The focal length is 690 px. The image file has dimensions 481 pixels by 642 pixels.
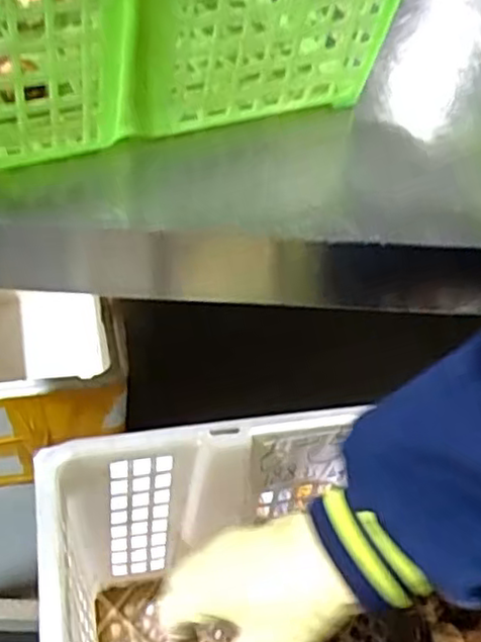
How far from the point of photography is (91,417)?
990 mm

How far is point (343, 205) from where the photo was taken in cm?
40.1

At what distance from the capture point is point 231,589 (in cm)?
35.8

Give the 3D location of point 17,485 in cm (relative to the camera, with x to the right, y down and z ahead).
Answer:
(-35.5, 26.4, 103.8)

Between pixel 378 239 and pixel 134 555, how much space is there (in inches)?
11.00

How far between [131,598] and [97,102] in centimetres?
35.0

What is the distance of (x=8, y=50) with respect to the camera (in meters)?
0.31

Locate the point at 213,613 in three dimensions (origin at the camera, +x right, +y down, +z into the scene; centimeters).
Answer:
(-1.5, 16.3, 36.3)

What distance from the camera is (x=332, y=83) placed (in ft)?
1.43

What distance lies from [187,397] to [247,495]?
0.25 metres

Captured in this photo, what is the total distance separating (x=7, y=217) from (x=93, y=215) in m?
0.04

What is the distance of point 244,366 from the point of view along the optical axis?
0.69 metres

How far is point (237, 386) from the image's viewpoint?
704mm

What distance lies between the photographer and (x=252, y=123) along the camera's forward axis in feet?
1.41

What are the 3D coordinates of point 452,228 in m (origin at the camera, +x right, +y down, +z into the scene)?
(0.112, -0.046, 0.393)

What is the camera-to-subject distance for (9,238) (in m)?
0.36
